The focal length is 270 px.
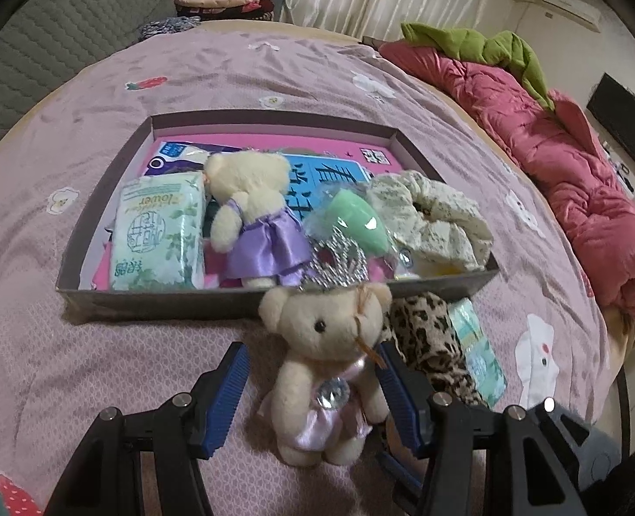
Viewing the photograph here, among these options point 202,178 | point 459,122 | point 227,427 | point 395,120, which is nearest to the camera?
point 227,427

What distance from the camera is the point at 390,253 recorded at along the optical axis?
17.9 cm

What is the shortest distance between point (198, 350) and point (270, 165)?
0.125 m

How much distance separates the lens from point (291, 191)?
22.2 cm

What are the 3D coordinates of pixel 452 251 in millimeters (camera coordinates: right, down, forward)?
(92, -6, 167)

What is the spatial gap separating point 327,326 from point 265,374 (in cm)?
5.5

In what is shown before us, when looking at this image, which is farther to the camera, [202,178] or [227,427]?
[202,178]

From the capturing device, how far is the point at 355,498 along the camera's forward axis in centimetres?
10.1

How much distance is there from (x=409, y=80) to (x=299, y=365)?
2.356 ft

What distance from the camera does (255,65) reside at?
0.410 m

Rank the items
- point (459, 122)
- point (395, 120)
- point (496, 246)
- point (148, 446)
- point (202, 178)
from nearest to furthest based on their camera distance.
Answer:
1. point (148, 446)
2. point (202, 178)
3. point (496, 246)
4. point (395, 120)
5. point (459, 122)

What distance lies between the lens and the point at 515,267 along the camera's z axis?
253mm

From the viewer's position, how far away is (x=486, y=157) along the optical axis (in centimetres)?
42.7

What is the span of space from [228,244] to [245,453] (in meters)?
0.117

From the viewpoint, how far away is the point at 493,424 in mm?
60

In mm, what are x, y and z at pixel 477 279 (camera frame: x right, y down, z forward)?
(119, 14, 173)

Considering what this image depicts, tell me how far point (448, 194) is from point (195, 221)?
19.7cm

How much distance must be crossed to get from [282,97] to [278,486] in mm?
428

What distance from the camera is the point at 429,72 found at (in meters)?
0.746

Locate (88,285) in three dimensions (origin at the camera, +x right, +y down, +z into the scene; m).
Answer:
(-0.146, 0.014, 0.123)

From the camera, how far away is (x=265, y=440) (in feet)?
0.381

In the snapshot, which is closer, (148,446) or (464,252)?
(148,446)

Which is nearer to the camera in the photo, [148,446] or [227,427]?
[148,446]
